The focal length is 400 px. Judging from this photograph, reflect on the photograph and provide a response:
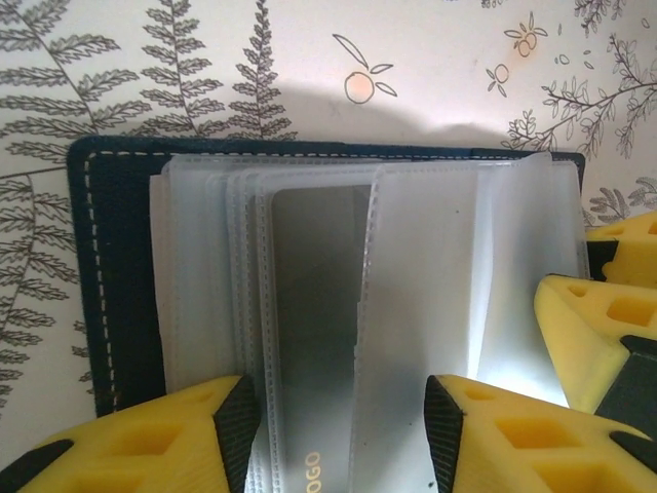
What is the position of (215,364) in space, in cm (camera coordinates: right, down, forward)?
(-2.6, 2.6, 9.0)

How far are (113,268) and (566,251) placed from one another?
0.138 meters

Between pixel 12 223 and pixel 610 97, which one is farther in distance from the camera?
pixel 610 97

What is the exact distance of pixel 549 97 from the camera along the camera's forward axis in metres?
0.135

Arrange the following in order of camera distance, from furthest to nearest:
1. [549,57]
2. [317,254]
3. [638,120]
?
[638,120]
[549,57]
[317,254]

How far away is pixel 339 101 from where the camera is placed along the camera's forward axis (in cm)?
10.0

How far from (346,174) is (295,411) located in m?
0.061

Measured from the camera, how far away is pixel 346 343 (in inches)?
4.14

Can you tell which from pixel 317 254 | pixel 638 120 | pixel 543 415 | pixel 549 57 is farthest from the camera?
pixel 638 120

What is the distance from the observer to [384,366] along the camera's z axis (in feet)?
0.337

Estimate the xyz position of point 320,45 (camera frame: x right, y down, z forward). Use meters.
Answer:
(-0.003, -0.049, 0.096)

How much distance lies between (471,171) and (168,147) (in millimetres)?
80

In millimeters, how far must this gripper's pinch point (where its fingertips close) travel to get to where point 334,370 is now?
11

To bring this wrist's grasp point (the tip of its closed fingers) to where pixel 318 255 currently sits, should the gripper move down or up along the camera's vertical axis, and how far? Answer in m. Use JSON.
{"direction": "up", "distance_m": 0.032}

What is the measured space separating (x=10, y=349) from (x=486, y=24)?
145 mm

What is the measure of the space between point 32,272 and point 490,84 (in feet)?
0.422

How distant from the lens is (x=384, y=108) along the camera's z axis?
4.19 inches

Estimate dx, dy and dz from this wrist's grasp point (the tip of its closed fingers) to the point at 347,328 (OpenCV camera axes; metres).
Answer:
(0.002, -0.013, 0.011)

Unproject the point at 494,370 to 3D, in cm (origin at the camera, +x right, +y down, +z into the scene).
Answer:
(5.6, 4.2, 13.7)

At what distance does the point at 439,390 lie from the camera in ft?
0.274

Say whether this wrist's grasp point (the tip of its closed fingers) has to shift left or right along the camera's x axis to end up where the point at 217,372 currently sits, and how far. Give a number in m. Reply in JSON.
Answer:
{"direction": "left", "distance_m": 0.028}

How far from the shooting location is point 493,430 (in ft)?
0.213

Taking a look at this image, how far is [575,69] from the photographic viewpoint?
0.139m

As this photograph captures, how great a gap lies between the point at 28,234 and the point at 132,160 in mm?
24

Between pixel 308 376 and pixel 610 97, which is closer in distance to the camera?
pixel 308 376

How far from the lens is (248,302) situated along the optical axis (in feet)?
0.299

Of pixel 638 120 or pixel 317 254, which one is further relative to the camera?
pixel 638 120
